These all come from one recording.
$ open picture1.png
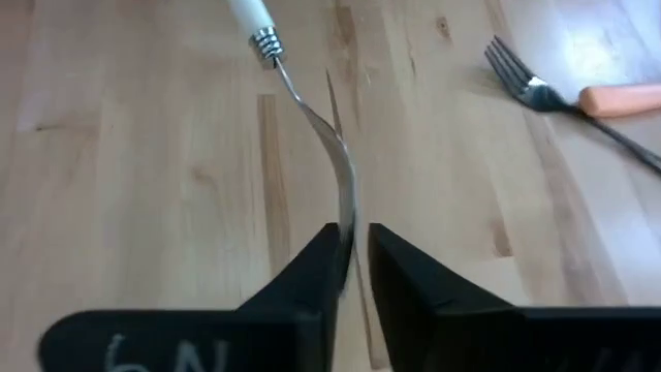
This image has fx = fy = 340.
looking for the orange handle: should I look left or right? Right
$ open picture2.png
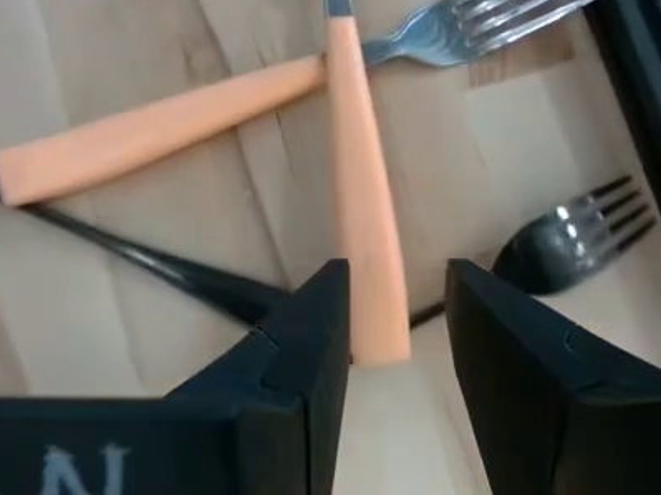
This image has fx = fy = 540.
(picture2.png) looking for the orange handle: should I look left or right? Left
